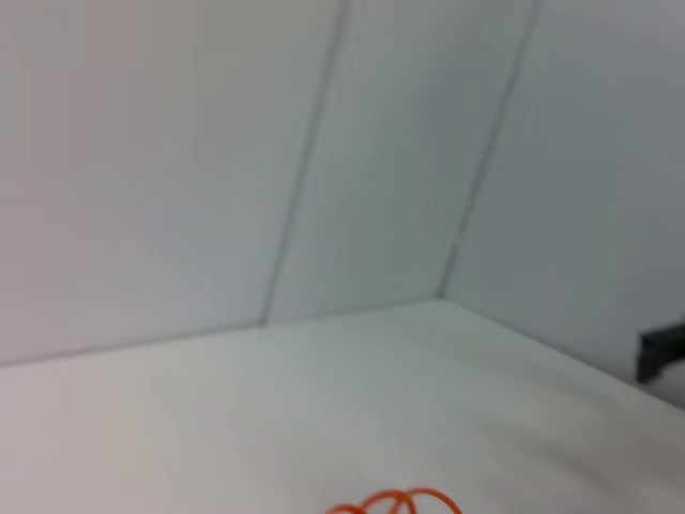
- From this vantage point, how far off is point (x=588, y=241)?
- 34.8 inches or so.
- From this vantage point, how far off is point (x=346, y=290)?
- 30.6 inches or so.
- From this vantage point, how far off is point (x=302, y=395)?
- 22.0 inches or so.
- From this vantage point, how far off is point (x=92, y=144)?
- 17.7 inches or so.
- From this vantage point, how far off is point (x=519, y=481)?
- 20.9 inches or so.
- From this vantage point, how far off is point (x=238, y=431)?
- 18.8 inches or so.
